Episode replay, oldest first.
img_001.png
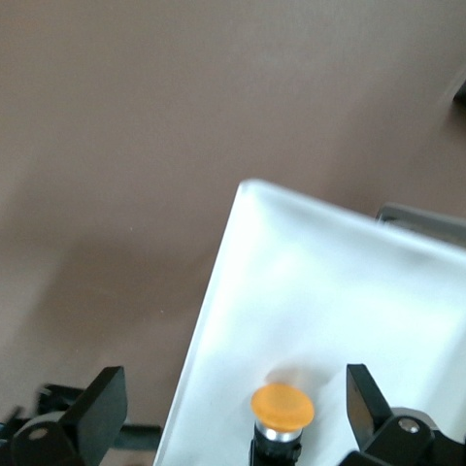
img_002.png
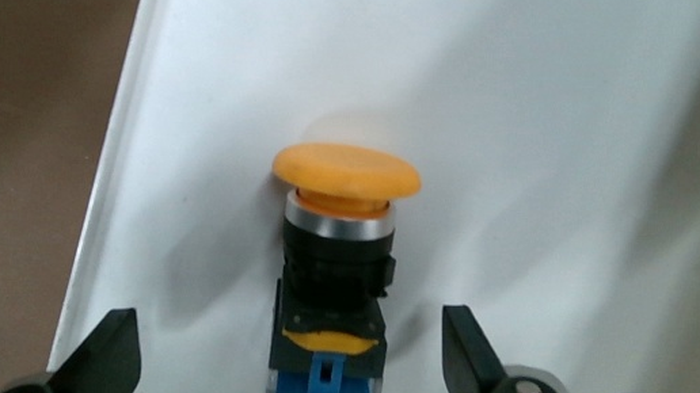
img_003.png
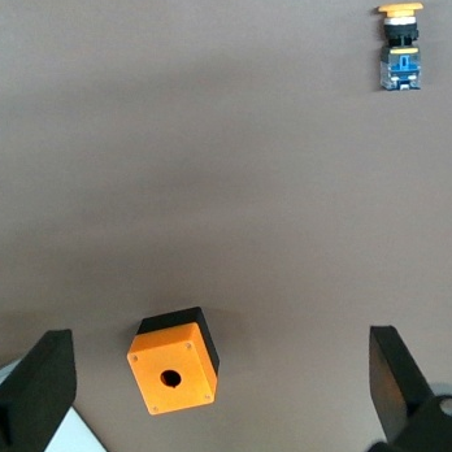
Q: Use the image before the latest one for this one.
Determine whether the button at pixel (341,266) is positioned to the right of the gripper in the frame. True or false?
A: True.
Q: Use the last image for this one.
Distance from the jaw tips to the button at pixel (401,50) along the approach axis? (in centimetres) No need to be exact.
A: 30
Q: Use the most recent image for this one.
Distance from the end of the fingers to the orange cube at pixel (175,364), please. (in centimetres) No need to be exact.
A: 39
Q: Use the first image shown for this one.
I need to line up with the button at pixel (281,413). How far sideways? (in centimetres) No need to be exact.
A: right: 2
